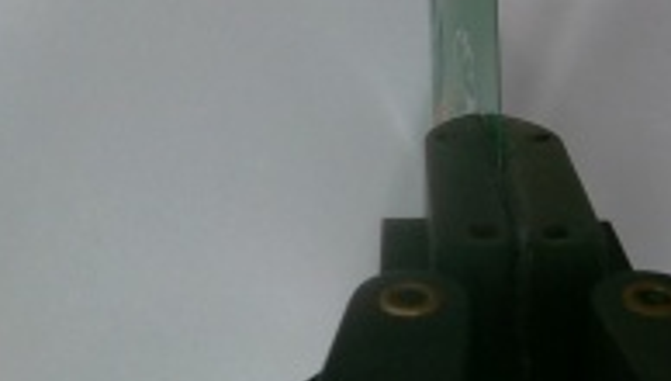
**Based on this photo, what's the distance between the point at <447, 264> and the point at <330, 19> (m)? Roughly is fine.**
Around 0.25 meters.

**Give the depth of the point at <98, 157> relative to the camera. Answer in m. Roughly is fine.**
I'd estimate 0.31 meters.

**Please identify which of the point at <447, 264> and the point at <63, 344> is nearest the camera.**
The point at <447, 264> is nearer.

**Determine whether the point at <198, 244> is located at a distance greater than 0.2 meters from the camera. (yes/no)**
Yes.

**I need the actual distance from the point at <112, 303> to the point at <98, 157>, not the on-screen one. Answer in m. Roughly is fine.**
Straight line: 0.06 meters.

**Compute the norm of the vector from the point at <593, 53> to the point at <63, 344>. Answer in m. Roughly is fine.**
It comes to 0.25 meters.

